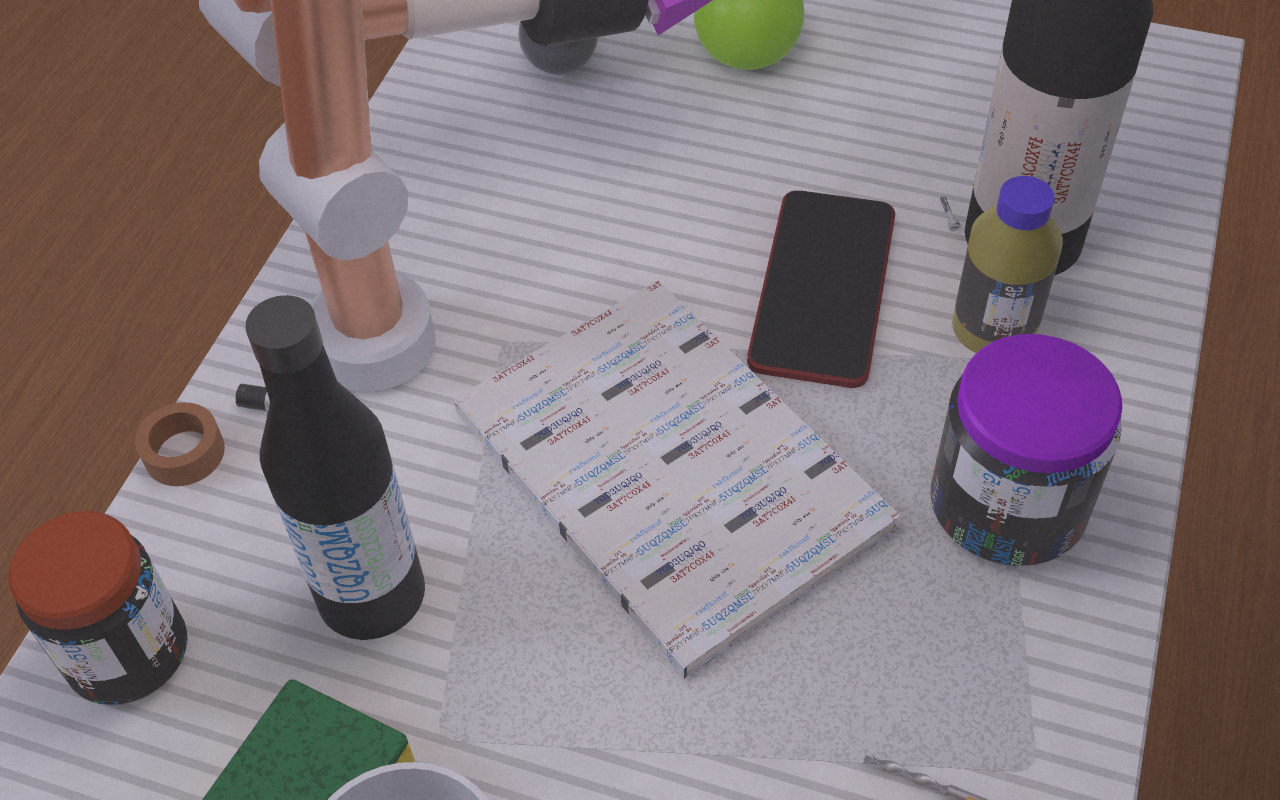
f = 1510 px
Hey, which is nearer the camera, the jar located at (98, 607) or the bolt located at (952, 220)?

the jar

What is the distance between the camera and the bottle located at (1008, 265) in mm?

roughly 859 mm

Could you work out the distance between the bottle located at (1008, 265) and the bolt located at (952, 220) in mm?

roughly 130 mm

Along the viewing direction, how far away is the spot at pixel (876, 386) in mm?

roughly 911 mm

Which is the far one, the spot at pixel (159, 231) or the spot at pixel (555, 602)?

the spot at pixel (159, 231)

